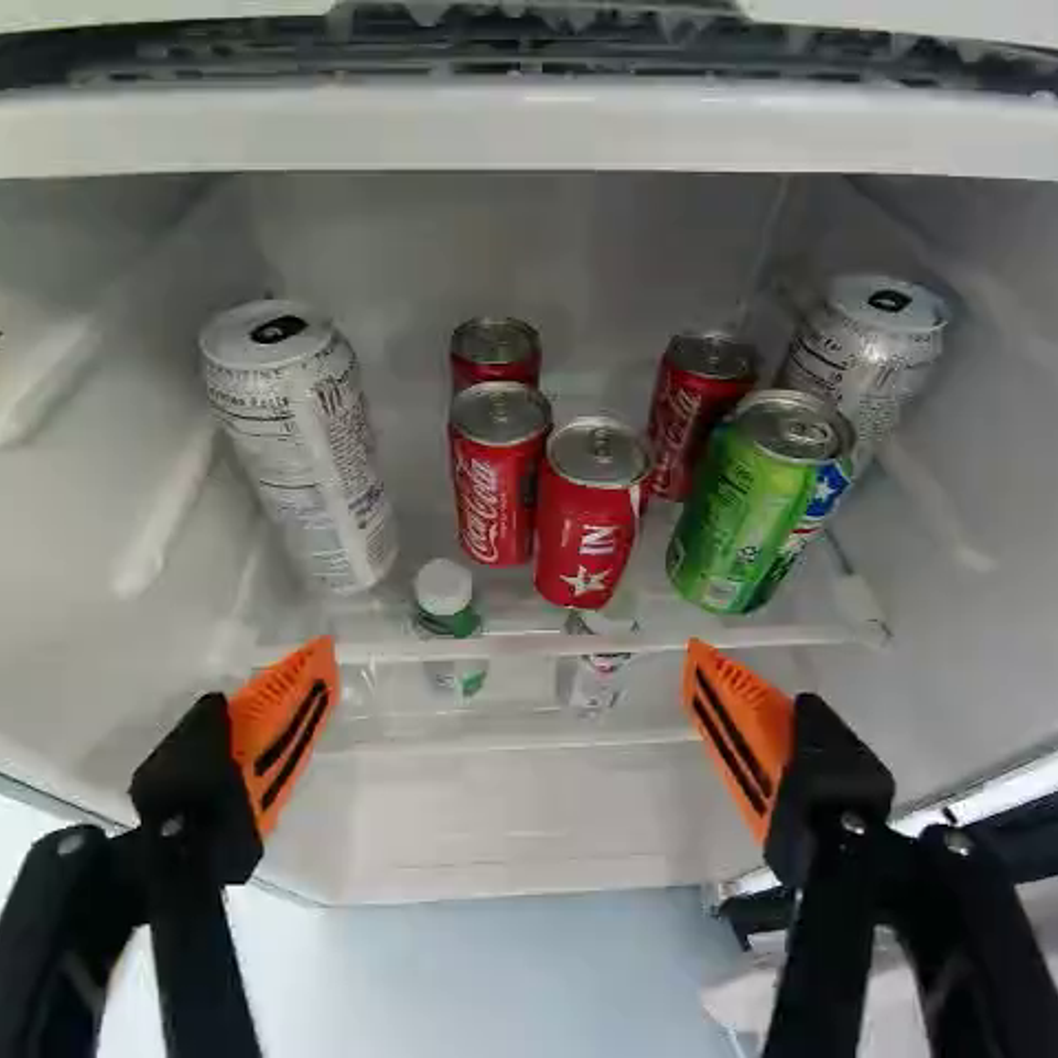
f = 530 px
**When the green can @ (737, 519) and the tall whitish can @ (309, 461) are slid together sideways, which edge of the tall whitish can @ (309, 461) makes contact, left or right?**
right

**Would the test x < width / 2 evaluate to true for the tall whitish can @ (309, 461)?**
yes

